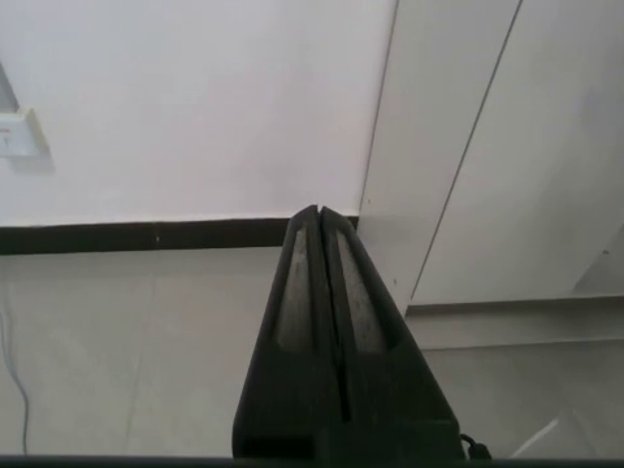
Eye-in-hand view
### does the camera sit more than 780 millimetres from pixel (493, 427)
No

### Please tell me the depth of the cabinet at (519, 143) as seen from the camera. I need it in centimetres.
Estimated at 35.2 centimetres.

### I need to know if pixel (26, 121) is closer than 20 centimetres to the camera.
No

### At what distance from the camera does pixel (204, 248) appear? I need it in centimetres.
About 65.0 centimetres from the camera.

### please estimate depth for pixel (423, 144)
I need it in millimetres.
428 millimetres, roughly.

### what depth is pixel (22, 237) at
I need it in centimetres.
Estimated at 58.5 centimetres.

